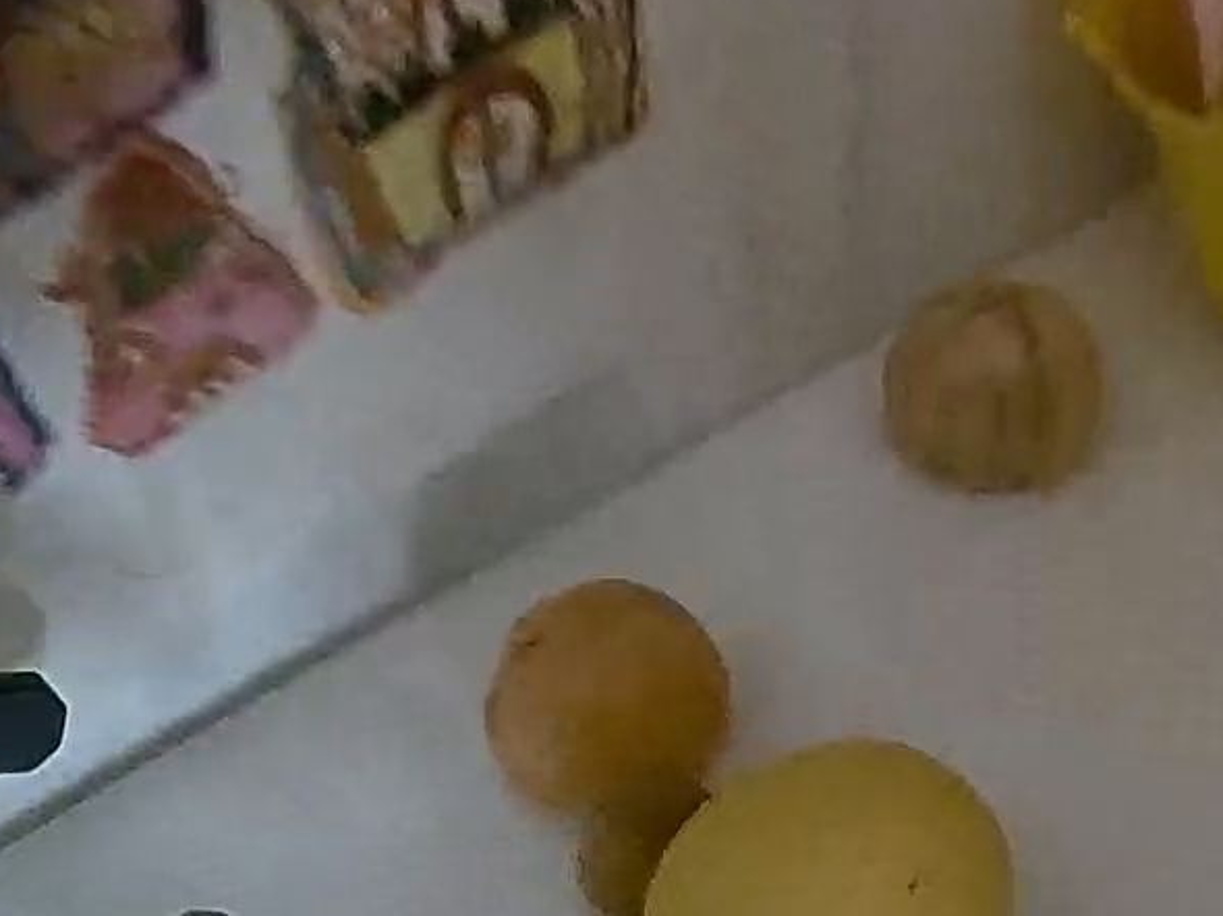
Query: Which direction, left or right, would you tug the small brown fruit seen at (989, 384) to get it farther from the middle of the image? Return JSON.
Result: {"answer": "right"}
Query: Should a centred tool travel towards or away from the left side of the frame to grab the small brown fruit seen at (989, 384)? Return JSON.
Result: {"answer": "away from"}
